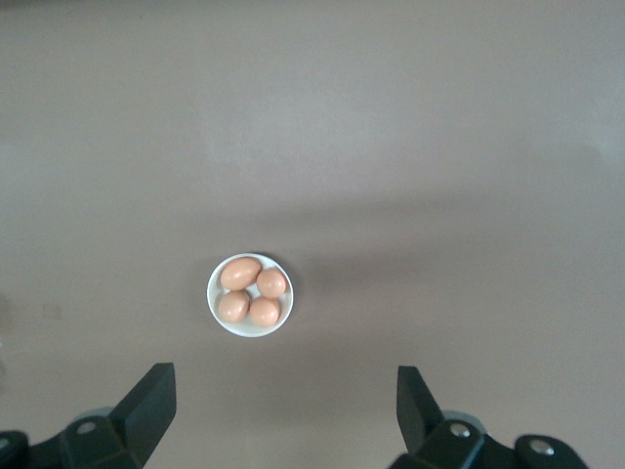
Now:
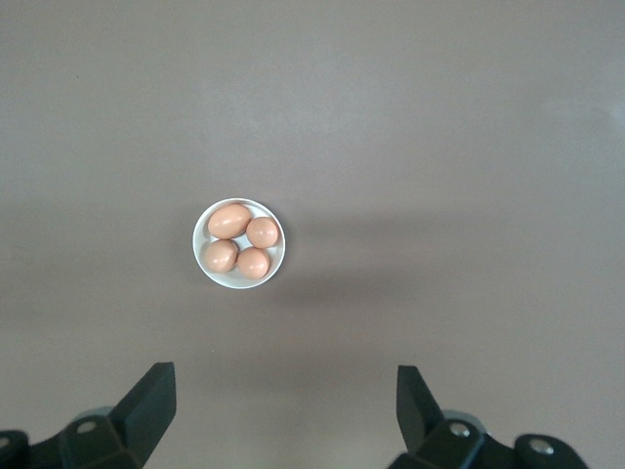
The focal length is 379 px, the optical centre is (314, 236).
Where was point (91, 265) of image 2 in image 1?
[114, 317]
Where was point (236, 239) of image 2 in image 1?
[248, 288]
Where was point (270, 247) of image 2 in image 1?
[279, 296]
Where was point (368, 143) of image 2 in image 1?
[368, 193]
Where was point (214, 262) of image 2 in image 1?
[228, 314]
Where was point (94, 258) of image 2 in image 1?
[116, 310]
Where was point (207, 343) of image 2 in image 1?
[225, 385]
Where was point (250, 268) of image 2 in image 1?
[261, 317]
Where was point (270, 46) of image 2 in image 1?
[271, 109]
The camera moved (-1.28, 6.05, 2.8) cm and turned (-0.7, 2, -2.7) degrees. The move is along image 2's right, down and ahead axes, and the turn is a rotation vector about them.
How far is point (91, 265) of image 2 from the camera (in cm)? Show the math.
In image 1: (114, 317)
Lens distortion: small
Without the rotation = (114, 317) rotated by (0.7, -2, 2.7) degrees = (94, 304)
Shift in y = 304 - 265 = 39 px
Pixels from centre = 304 - 236 = 68 px
Depth = (focal length · move down - pixels from centre · move ahead) / shift = (379 · 6.05 - 68 · 2.8) / 39 = (2292.95 - 190.4) / 39 = 2102.55 / 39 = 53.9 cm
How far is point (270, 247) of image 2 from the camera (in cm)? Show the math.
In image 1: (279, 296)
Lens distortion: small
Without the rotation = (279, 296) rotated by (0.7, -2, 2.7) degrees = (263, 289)
Shift in y = 289 - 247 = 42 px
Pixels from centre = 289 - 236 = 53 px
Depth = (focal length · move down - pixels from centre · move ahead) / shift = (379 · 6.05 - 53 · 2.8) / 42 = (2292.95 - 148.4) / 42 = 2144.55 / 42 = 51.1 cm
